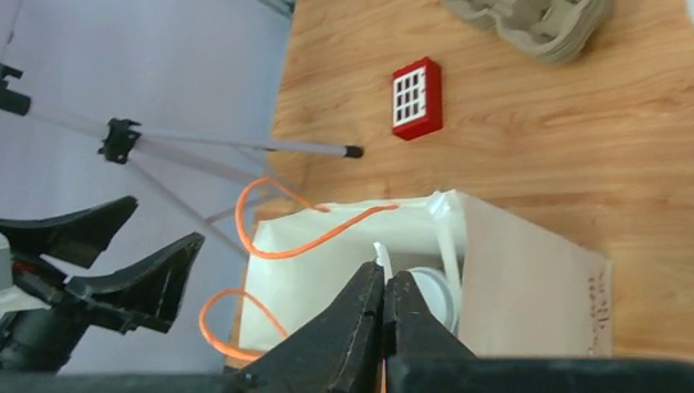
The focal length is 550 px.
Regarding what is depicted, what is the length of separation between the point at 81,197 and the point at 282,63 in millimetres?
460

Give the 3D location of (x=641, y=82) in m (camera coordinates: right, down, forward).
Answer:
(0.306, -0.118, 0.542)

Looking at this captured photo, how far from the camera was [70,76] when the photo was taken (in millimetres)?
879

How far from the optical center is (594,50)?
1.939 feet

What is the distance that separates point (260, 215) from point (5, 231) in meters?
0.549

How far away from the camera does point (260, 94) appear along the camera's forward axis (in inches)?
43.44

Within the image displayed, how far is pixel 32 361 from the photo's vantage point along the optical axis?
0.427 metres

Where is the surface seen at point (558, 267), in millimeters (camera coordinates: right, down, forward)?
(172, 58, 431)

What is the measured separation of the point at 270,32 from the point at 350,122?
36.1 centimetres

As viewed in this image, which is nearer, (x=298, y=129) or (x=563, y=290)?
(x=563, y=290)

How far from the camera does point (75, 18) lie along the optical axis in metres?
0.889

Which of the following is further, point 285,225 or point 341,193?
point 341,193

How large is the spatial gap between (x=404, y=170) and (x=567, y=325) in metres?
0.373

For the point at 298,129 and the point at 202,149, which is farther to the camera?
the point at 298,129

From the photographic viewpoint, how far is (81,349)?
2.876 ft

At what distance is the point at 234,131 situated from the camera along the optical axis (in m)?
1.063

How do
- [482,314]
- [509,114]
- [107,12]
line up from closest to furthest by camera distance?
[482,314]
[509,114]
[107,12]

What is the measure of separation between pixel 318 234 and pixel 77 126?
0.376m

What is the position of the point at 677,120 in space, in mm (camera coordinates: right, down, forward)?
(323, -75, 506)

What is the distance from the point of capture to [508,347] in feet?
1.212

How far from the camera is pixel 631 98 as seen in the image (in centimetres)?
54.5

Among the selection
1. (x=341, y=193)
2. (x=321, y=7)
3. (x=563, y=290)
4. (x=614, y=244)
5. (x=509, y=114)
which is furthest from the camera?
(x=321, y=7)

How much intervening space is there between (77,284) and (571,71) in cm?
52.8
